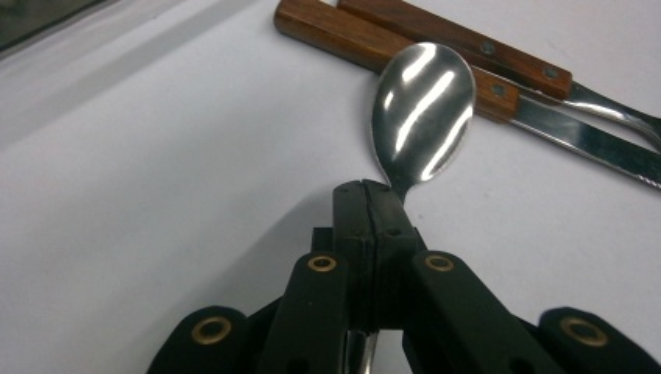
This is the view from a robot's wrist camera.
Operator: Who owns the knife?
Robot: Can't tell from the photo.
Operator: How far would I have to move to get from the spot at pixel (610, 162) to the spoon @ (423, 109) in a straight line (millimeters)? Return JSON.
Robot: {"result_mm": 78}
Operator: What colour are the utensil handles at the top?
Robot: They are brown.
Operator: Which is at less depth: the spoon @ (423, 109) or the spot at pixel (398, 346)? Return JSON.
Robot: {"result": "spot at pixel (398, 346)"}
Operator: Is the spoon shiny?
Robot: Yes, the spoon is shiny and reflects light.
